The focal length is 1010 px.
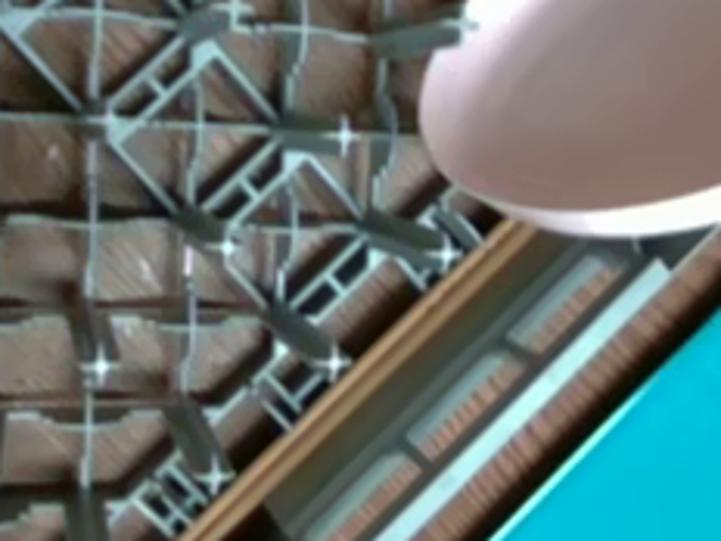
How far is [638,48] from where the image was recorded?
33.5 cm

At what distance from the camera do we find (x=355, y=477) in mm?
369

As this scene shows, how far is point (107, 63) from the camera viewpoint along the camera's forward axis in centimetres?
37.0

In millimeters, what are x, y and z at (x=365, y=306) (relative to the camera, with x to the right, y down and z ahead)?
(1, 15, 414)

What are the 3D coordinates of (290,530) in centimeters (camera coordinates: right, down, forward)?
(-2.6, 9.6, 37.0)

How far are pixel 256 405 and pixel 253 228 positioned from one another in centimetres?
7.3

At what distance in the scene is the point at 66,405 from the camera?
15.15 inches

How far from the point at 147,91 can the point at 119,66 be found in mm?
14

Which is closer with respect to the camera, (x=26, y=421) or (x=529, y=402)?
(x=529, y=402)

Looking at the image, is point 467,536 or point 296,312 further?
point 467,536

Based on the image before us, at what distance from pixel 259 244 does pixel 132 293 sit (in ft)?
0.17

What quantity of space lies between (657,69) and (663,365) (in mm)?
184

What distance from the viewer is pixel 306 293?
1.310ft

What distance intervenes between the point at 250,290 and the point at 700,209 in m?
0.19

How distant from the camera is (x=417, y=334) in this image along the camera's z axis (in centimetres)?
40.5

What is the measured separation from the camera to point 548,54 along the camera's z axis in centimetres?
35.4

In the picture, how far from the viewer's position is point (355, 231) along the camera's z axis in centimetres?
39.8

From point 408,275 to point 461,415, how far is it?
73 millimetres

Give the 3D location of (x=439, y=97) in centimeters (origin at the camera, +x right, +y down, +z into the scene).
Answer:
(2.7, -6.0, 35.6)

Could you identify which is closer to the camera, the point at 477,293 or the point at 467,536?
the point at 477,293

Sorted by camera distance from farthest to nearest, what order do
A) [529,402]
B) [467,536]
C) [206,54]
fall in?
[467,536]
[206,54]
[529,402]

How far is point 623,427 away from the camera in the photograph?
18.73 inches

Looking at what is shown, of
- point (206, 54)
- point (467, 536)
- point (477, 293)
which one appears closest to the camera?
point (206, 54)
